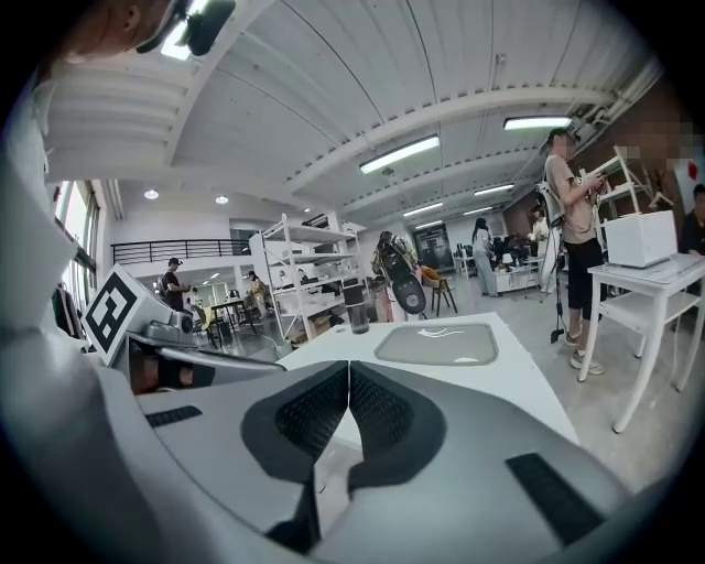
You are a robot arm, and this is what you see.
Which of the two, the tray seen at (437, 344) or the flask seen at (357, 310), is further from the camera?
the flask
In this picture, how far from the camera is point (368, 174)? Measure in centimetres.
307.7cm
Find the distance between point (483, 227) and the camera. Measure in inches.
112.7in
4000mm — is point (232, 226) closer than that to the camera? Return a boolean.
false
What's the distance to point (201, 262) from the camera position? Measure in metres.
5.734m
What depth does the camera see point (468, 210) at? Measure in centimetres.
468.4cm
